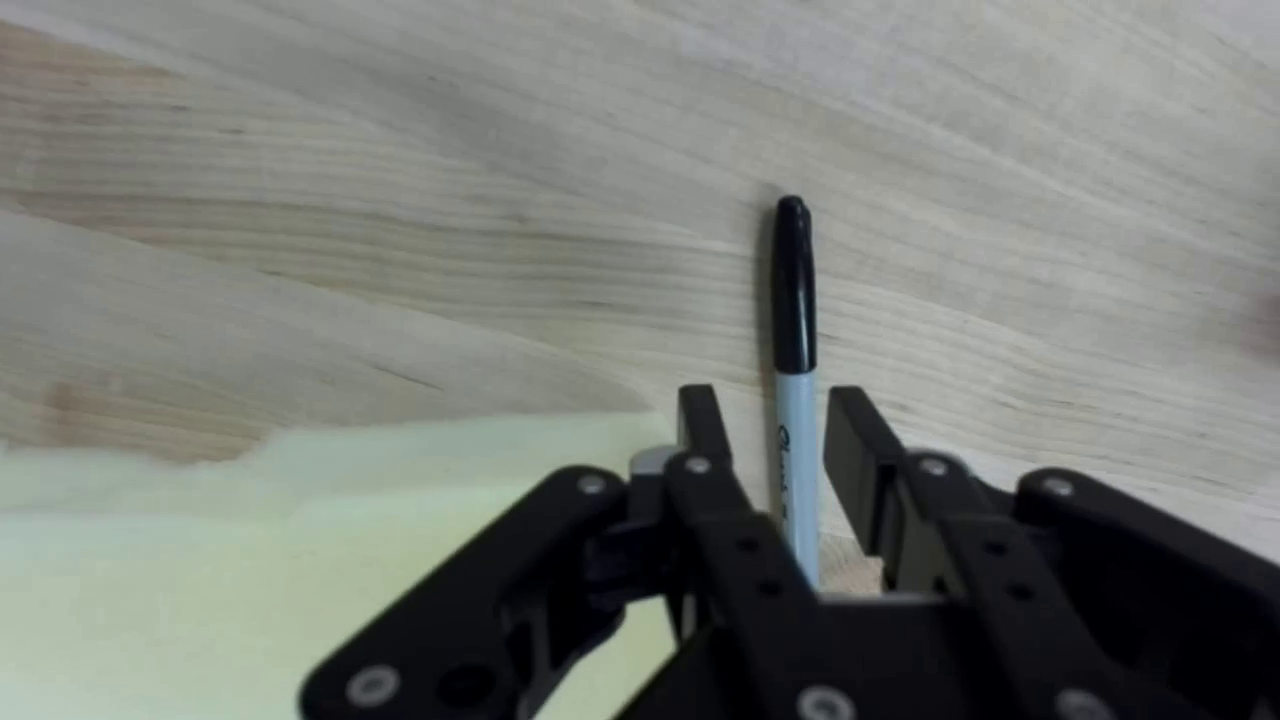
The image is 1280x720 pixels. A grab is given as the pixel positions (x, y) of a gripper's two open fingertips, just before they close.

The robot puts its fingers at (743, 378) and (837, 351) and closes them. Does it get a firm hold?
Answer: Yes

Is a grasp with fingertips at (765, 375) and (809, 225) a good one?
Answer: No

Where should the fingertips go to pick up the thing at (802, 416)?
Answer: [[734, 389], [843, 373]]

